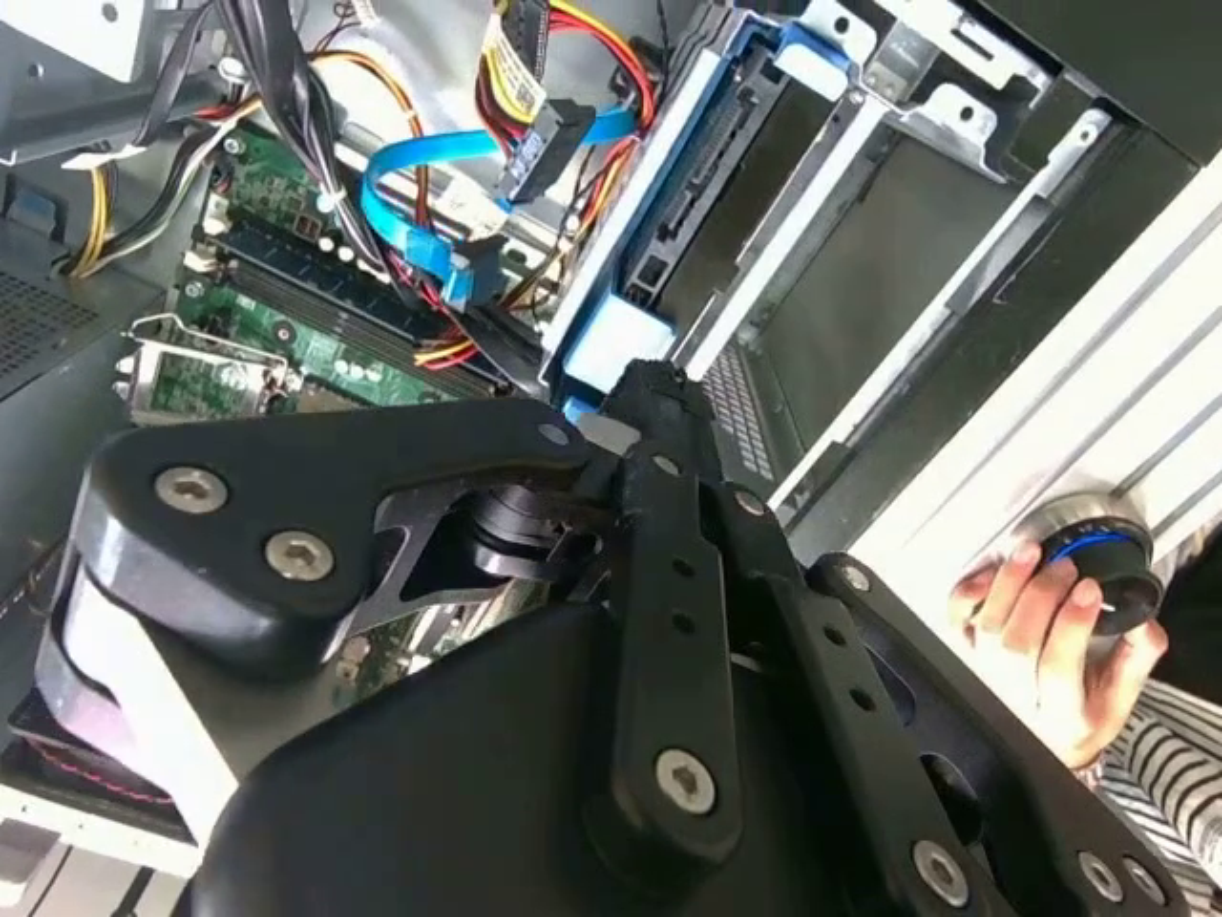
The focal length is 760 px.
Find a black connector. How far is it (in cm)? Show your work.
Pixel: (558, 132)
Edge pixels: (514, 203), (574, 103)
Apparent size = √((574 − 514)² + (203 − 103)²) = 117 px
Actual size ≈ 2.4 cm
Distance from the camera = focal length × actual size / apparent size = 760 × 2.4 / 117 = 15.6 cm
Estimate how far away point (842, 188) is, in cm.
33.1
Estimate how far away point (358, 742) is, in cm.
6.0
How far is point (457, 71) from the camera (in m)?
0.315
